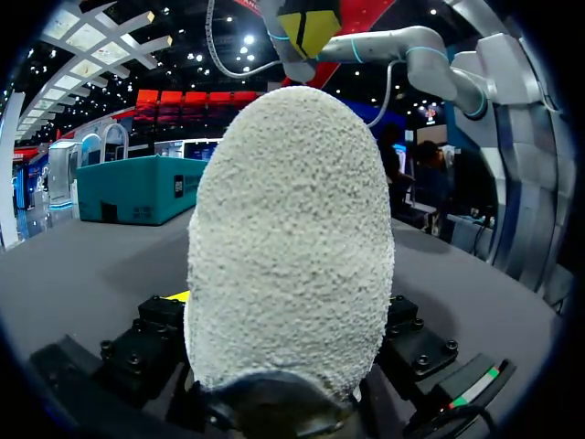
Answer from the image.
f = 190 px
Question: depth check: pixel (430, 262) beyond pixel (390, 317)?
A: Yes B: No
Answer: A

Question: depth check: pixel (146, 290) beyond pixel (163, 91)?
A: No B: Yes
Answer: A

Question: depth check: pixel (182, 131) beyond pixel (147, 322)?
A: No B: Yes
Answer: B

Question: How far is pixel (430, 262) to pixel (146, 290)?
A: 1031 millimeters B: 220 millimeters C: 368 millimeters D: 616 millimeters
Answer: C

